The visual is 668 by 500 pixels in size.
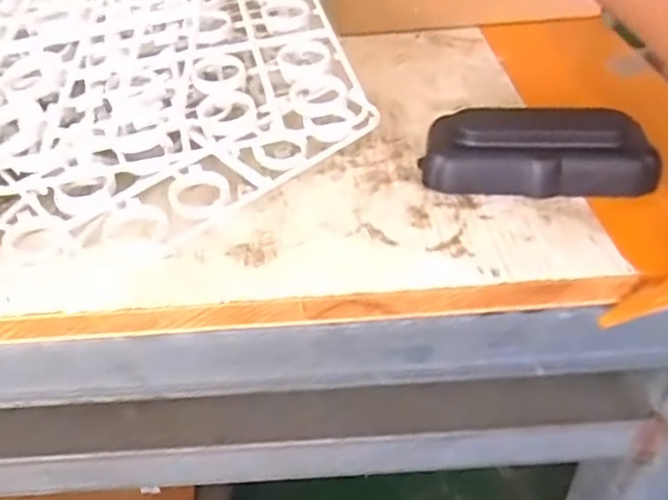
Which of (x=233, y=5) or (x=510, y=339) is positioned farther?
(x=233, y=5)

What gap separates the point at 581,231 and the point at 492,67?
175mm

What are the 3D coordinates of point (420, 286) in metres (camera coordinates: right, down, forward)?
(0.035, 0.014, 0.251)

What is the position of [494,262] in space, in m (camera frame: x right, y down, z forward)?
(0.067, 0.005, 0.258)

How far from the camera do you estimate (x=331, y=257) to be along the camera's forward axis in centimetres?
26.8

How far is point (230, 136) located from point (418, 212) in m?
0.100

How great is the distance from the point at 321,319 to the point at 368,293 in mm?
22

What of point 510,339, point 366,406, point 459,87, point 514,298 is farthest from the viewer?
point 459,87

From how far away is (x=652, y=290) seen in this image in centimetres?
24.4

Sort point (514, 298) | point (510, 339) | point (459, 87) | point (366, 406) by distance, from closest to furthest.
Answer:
point (514, 298)
point (510, 339)
point (366, 406)
point (459, 87)

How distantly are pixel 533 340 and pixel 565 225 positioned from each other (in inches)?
2.12

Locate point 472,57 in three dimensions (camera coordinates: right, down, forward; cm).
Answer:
(9.4, -13.0, 42.3)

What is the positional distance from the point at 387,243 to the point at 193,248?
86 millimetres

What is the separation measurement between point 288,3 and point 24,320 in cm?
23.0

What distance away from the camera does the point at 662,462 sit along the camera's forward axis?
0.354 meters

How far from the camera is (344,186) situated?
310mm

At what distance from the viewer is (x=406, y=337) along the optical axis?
282 millimetres

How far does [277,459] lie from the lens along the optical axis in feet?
1.156

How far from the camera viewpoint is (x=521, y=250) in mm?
264

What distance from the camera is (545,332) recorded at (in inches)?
11.00

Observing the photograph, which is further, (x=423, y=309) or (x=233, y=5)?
(x=233, y=5)

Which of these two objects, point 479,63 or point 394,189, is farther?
point 479,63

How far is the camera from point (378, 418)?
35.0 centimetres
